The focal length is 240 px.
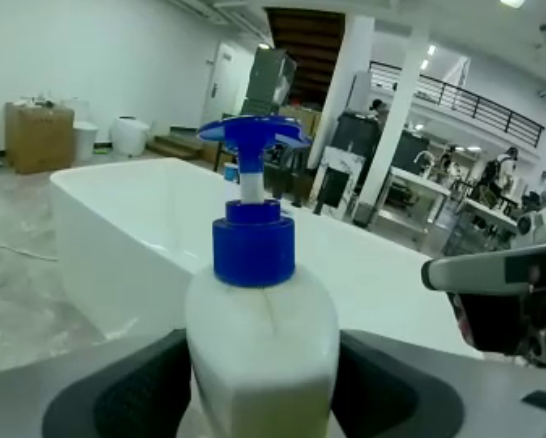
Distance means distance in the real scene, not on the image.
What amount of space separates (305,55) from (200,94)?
7.513 ft

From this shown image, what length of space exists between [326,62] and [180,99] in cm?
284.4

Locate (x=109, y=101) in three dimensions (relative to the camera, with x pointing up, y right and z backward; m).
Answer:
(1.770, -2.434, -3.004)

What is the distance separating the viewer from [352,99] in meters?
4.155

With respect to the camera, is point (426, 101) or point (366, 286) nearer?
point (366, 286)

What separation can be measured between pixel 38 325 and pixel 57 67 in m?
3.249

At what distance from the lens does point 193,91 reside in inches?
177.11

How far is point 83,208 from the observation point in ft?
2.034

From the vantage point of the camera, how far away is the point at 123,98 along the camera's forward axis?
126.35 inches

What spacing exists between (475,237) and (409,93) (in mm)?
2065

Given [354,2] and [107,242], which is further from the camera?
[354,2]

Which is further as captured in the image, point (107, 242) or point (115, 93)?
point (115, 93)

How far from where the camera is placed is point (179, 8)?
10.706 ft

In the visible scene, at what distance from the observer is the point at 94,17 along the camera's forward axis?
220.1 cm

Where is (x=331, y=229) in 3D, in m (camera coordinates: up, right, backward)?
(-0.047, 0.258, -1.073)

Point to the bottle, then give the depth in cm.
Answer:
(260, 375), 9.4 cm

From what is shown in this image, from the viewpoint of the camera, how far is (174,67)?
3798 mm

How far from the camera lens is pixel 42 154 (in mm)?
1874
